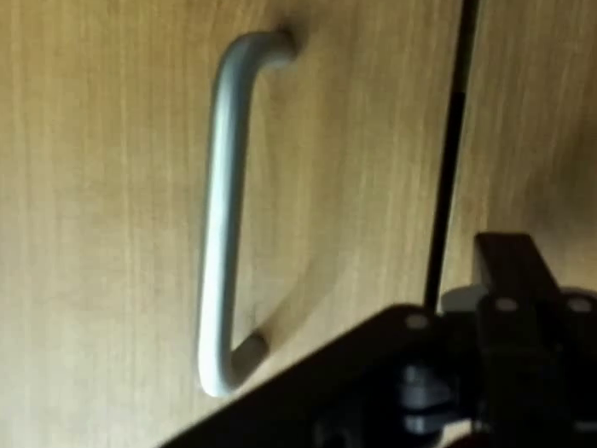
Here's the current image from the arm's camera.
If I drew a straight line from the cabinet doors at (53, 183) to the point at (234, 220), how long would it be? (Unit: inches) Roughly 3.3 inches.
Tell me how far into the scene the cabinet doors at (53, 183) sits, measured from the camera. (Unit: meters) Roughly 0.219 meters.
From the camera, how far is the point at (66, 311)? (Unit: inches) Roughly 9.0 inches.
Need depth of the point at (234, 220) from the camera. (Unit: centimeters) Roughly 16.5 centimeters.
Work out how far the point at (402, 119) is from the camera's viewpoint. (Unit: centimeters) Roughly 17.8 centimeters.
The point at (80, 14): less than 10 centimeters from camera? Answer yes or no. No.
